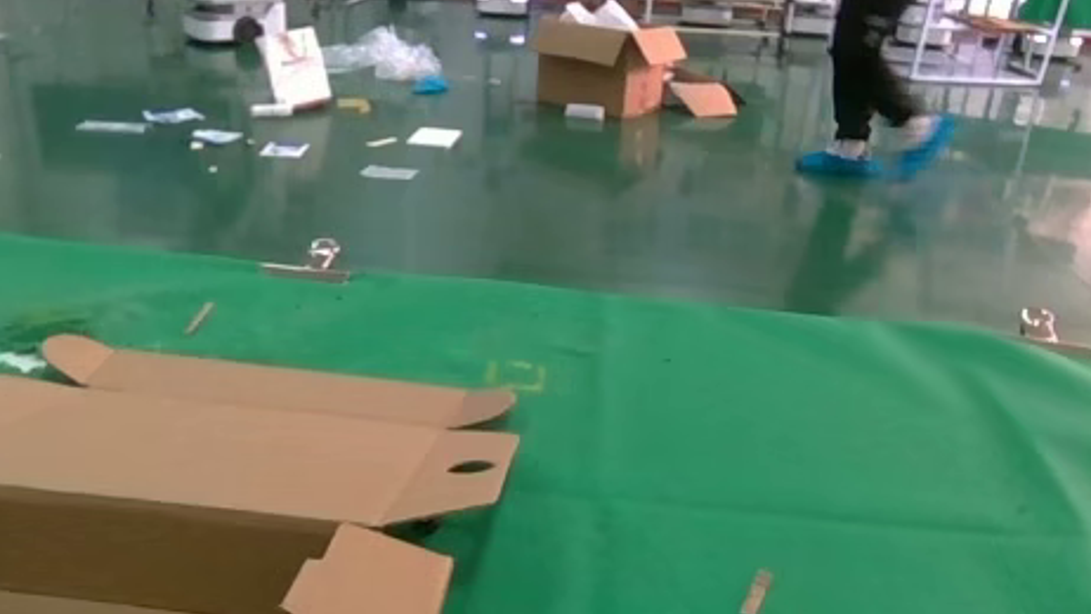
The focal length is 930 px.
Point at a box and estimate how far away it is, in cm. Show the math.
Pixel: (610, 69)
Edge pixels: (539, 62), (661, 75)
Size in the image = sqrt((661 - 539)^2 + (75 - 62)^2) = 123 px
Actual size: about 55.4 cm
Depth = focal length * actual size / size in the image = 930 * 55.4 / 123 = 418.9 cm
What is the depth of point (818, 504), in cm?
51.5
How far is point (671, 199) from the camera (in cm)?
325.0
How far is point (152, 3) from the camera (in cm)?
533.5
